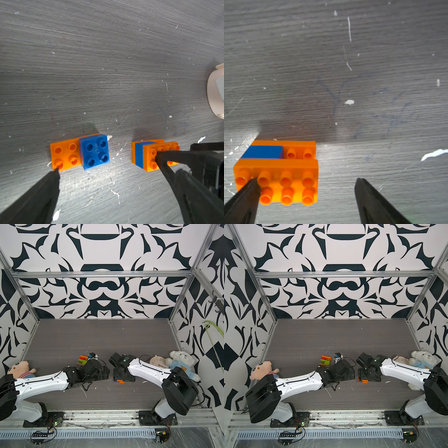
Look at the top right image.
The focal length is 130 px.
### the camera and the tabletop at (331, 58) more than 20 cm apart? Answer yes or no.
no

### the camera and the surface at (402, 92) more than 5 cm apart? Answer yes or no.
yes

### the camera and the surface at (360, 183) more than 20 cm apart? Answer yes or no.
no

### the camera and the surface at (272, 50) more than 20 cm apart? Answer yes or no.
no

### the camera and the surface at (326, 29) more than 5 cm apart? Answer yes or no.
yes

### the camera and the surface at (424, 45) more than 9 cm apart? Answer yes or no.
yes

